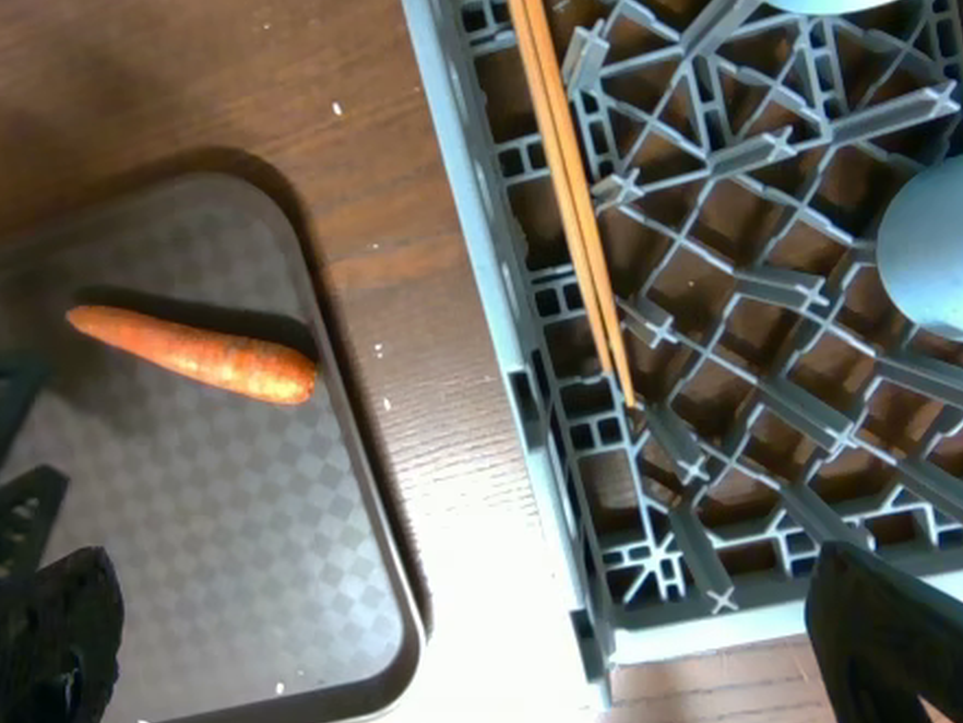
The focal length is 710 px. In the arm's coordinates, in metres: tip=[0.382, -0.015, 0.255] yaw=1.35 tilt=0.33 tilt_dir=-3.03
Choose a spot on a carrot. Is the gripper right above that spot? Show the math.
Carrot: pixel (252, 368)
Where the gripper would land: (500, 389)
Gap right in the picture ≈ -0.126 m
Gap up in the picture ≈ -0.007 m, ignoring height (the point only appears above the landing spot because of the viewpoint)
Picture right, in the arm's axes = (cos(yaw), sin(yaw)) = (cos(1.35), sin(1.35)) = (0.219, 0.976)
Picture up, in the arm's axes = (-sin(yaw), cos(yaw)) = (-0.976, 0.219)
Move = gap right · picture right + gap up · picture up = -0.126 · (0.219, 0.976) + (-0.007) · (-0.976, 0.219) = (-0.021, -0.125) m
Target = tip + move = (0.382, -0.015) + (-0.021, -0.125) = (0.361, -0.140) m
Distance to move = √((-0.021)² + (-0.125)²) = 0.127 m
Lined up (within 0.02 m)? 0.127 ≥ 0.02, so no
